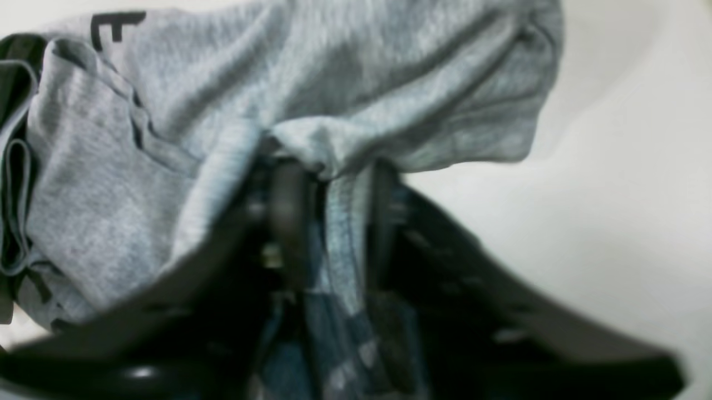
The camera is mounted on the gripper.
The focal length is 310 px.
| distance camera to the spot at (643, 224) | 6.8 centimeters. |
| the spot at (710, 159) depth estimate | 6.3 centimeters. |
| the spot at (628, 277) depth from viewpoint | 7.0 centimeters. |
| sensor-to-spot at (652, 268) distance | 6.9 centimeters. |
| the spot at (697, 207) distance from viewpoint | 6.4 centimeters. |
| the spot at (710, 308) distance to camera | 6.6 centimeters. |
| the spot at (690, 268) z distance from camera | 6.6 centimeters. |
